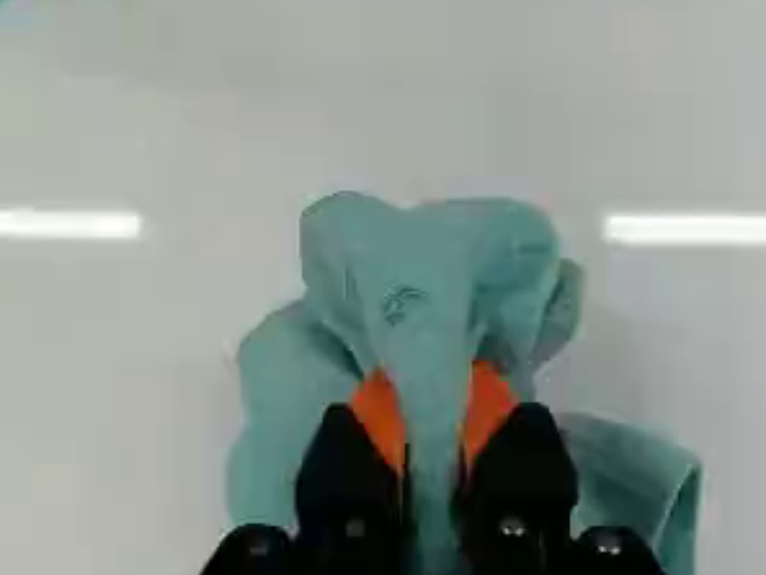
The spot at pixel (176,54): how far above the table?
0.0 cm
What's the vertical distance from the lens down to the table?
28.6 cm
